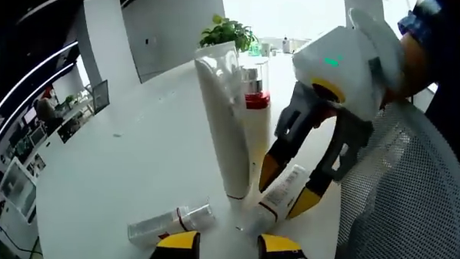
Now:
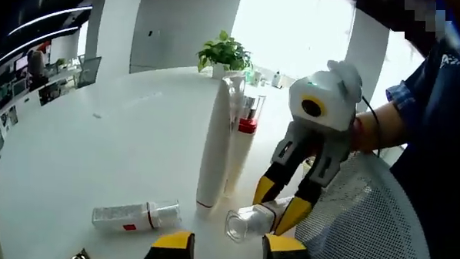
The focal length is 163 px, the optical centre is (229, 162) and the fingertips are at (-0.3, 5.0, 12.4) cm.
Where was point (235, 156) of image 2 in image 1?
[254, 136]
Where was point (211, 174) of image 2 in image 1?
[231, 164]
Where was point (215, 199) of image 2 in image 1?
[245, 188]
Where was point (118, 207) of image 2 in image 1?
[150, 220]
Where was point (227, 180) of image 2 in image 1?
[254, 164]
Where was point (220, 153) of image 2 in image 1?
[231, 140]
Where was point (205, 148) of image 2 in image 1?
[213, 140]
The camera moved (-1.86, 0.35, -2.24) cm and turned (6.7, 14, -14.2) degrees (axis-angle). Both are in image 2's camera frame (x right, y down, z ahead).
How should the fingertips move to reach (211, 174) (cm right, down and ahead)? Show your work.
Match in image 1: (231, 164)
Lens distortion: small
Corrected for the turn = (231, 164) rotated by (-6.7, -14, 14.2) degrees = (188, 179)
Disparity in x = 188 − 211 = -23 px
Pixels from centre = 188 − 229 = -41 px
Depth = (focal length × move right − pixels from centre × move ahead) / disparity = (163 × (-1.86) − (-41) × (-2.24)) / (-23) = (-303.18 − 91.84) / (-23) = -395.02 / (-23) = 17.2 cm
Right of the camera = (x − centre x) × depth / focal length = (211 − 229) × 17.2 / 163 = -1.9 cm
Down from the camera = (y − centre y) × depth / focal length = (174 − 162) × 17.2 / 163 = 1.3 cm
From the fingertips = (right, down, depth) − fingertips = (-1.9, 1.3, 17.2) − (-0.3, 5.0, 12.4) = (-1.6, -3.7, 4.8) cm
Between the fingers? no
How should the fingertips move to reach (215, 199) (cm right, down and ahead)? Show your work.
Match in image 1: (245, 188)
Lens distortion: small
Corrected for the turn = (245, 188) rotated by (-6.7, -14, 14.2) degrees = (196, 207)
Disparity in x = 196 − 215 = -19 px
Pixels from centre = 196 − 229 = -33 px
Depth = (focal length × move right − pixels from centre × move ahead) / disparity = (163 × (-1.86) − (-33) × (-2.24)) / (-19) = (-303.18 − 73.92) / (-19) = -377.1 / (-19) = 19.8 cm
Right of the camera = (x − centre x) × depth / focal length = (215 − 229) × 19.8 / 163 = -1.7 cm
Down from the camera = (y − centre y) × depth / focal length = (199 − 162) × 19.8 / 163 = 4.5 cm
From the fingertips = (right, down, depth) − fingertips = (-1.7, 4.5, 19.8) − (-0.3, 5.0, 12.4) = (-1.4, -0.5, 7.4) cm
Between the fingers? no
